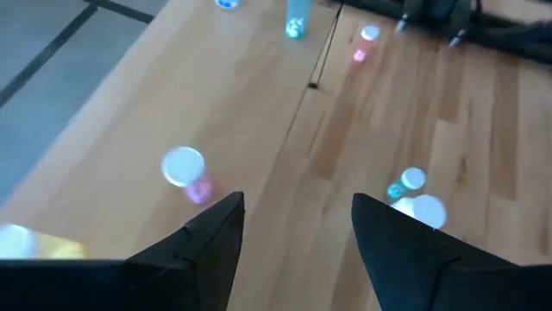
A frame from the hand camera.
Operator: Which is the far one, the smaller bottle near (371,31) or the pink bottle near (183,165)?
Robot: the smaller bottle
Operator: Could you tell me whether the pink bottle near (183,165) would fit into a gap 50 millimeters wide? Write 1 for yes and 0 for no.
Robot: 1
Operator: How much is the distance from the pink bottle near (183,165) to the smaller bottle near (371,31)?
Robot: I get 40.4 centimeters.
